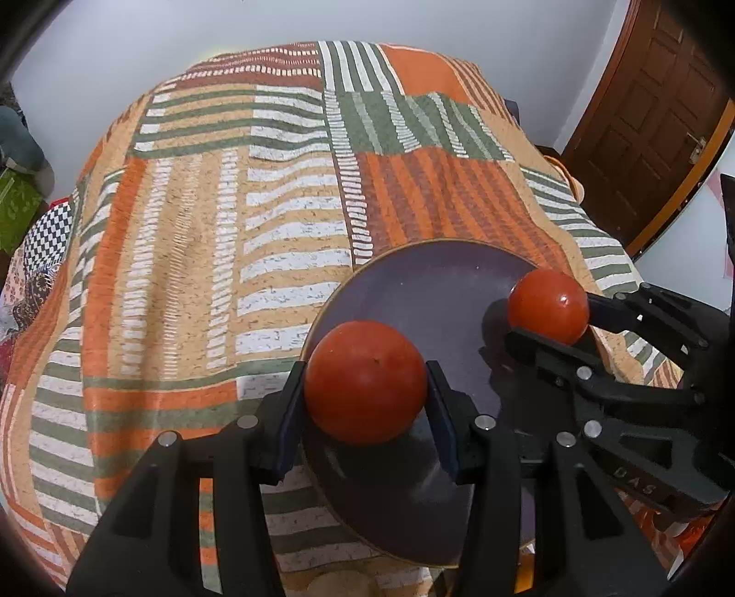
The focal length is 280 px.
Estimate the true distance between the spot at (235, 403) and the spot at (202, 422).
1.0 inches
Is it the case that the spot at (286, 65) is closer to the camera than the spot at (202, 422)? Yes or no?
no
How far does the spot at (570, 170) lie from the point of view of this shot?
60.0 inches
